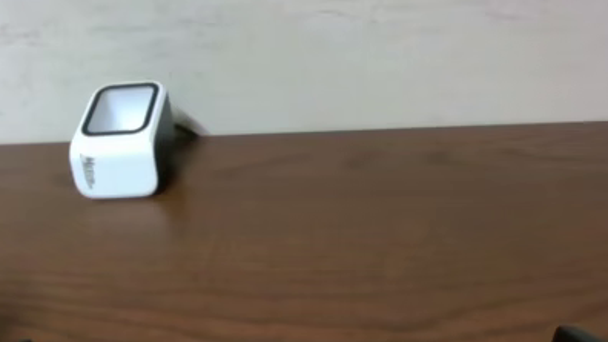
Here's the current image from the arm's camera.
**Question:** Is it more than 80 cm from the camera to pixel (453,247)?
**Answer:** No.

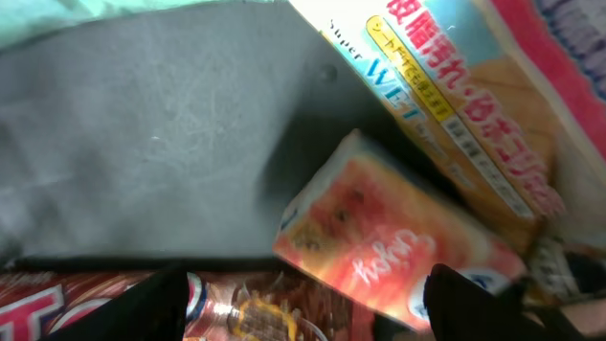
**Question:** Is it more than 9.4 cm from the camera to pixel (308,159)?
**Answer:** Yes.

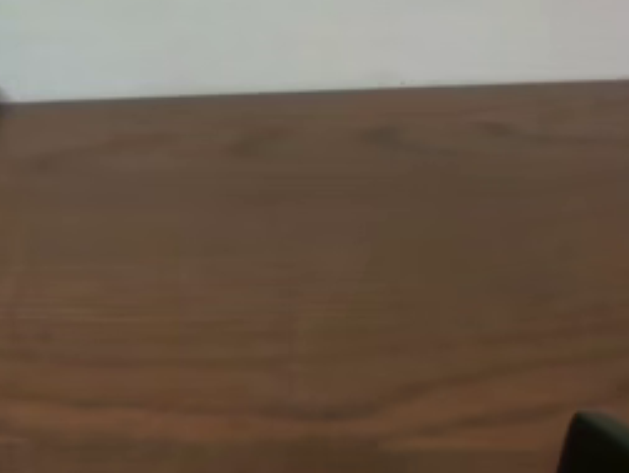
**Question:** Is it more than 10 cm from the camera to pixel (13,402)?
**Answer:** Yes.

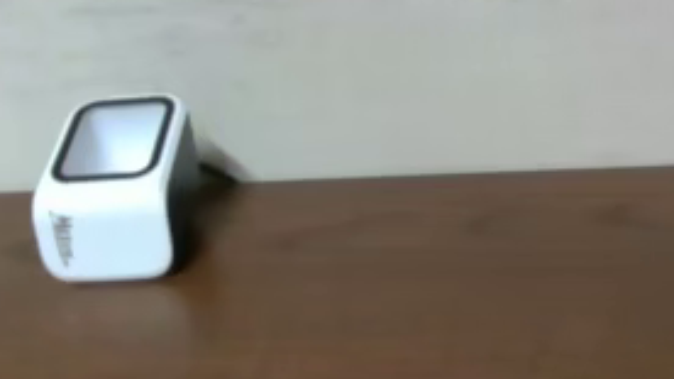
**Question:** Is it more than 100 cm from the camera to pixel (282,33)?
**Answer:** No.

